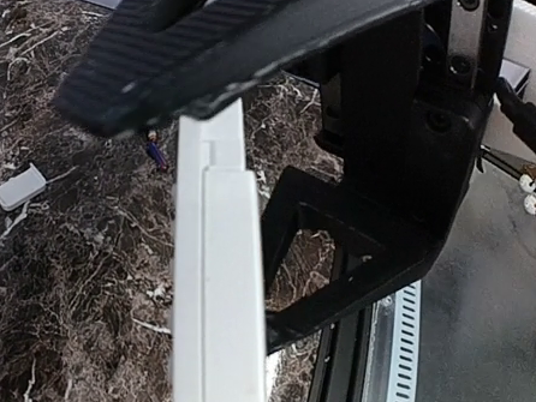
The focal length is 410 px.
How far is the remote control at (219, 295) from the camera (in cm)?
6.9
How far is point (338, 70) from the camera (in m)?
0.118
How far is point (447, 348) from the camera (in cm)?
42.2
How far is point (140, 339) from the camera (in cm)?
35.1
